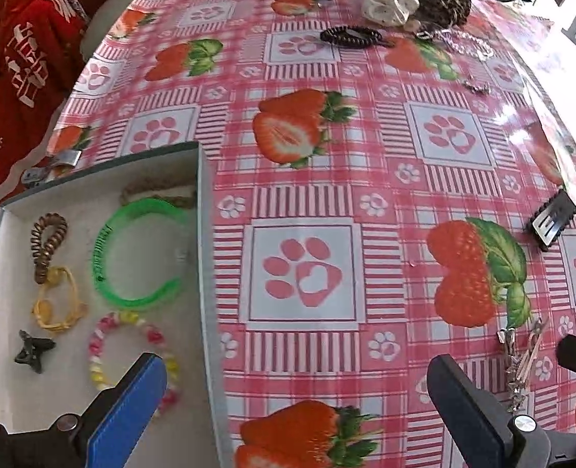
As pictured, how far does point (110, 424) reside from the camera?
2.46 inches

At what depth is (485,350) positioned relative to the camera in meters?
0.166

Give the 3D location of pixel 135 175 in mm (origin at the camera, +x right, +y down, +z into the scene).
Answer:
(-114, -46, 214)

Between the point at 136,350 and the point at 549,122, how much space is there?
446mm

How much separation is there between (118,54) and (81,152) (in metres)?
0.172

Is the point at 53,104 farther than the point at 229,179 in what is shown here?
Yes

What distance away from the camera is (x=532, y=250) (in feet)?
0.626

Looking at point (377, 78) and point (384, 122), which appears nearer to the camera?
point (384, 122)

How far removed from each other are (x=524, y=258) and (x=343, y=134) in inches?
6.76

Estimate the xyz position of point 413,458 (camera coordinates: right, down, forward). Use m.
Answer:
(0.077, 0.134, 0.143)

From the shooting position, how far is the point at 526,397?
148mm

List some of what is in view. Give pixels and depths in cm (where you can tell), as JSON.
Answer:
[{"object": "black coil tie", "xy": [351, 37]}, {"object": "leopard scrunchie", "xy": [440, 4]}, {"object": "white tray", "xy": [202, 224], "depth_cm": 17.8}, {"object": "yellow bracelet", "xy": [56, 299]}, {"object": "brown coil tie", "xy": [48, 243]}, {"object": "small black clip", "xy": [33, 350], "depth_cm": 16.2}]

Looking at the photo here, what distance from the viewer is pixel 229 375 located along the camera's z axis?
0.172 meters

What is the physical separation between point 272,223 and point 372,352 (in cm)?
10.4

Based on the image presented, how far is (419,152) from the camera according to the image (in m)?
0.229

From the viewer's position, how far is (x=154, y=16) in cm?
36.5

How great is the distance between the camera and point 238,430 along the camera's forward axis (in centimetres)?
15.8

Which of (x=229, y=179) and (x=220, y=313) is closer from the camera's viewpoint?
(x=220, y=313)
